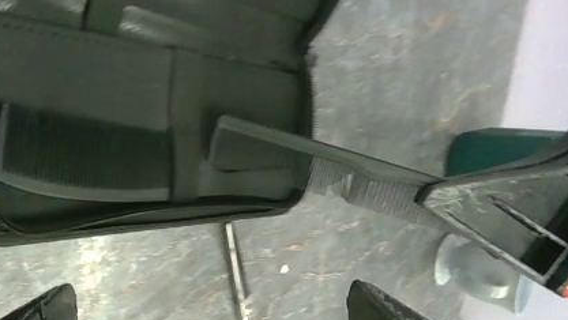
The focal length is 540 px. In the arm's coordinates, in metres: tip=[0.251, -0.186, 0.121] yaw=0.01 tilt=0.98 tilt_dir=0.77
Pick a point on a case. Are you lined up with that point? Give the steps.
Case: pixel (125, 23)
Going straight down, the gripper lands at: (25, 230)
Gap right in the picture ≈ 0.057 m
Gap up in the picture ≈ 0.084 m
Picture right, in the arm's axes = (cos(yaw), sin(yaw)) = (cos(0.01), sin(0.01)) = (1.000, 0.010)
Picture up, in the arm's axes = (-sin(yaw), cos(yaw)) = (-0.010, 1.000)
Move = gap right * picture right + gap up * picture up = 0.057 * (1.000, 0.010) + 0.084 * (-0.010, 1.000) = (0.056, 0.085) m
Target = tip + move = (0.251, -0.186) + (0.056, 0.085) = (0.307, -0.101) m
Length of the move = sqrt(0.056^2 + 0.085^2) = 0.102 m
Lined up (within 0.02 m)? 0.102 >= 0.02, so no
